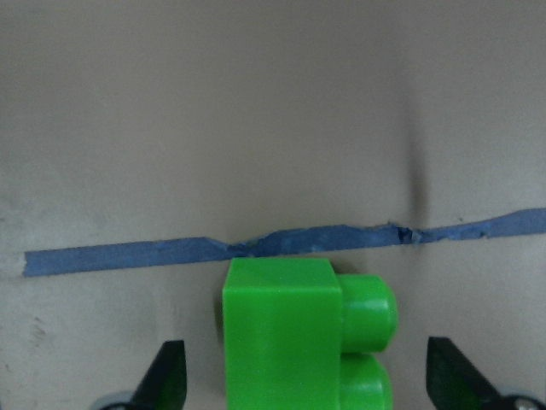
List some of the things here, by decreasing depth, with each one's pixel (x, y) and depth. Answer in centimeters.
blue tape strip: [530, 221]; 15.2 cm
green toy block: [299, 334]; 12.7 cm

